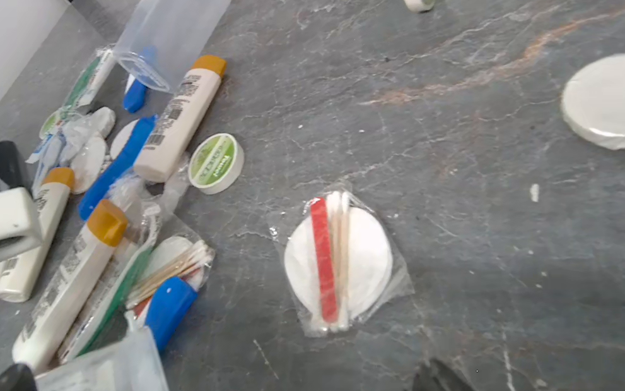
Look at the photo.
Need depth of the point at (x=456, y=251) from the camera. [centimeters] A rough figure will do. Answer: Roughly 23 cm from the viewpoint.
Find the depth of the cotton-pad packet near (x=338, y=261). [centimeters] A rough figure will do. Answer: I'd say 24 cm.
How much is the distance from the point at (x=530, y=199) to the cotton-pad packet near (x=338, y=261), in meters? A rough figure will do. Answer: Around 0.09 m, point to point.
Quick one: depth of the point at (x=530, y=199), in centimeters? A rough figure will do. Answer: 22 cm or so.
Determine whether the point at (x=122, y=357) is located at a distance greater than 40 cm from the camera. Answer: no
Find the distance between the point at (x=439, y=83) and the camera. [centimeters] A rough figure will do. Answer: 28 cm, roughly.
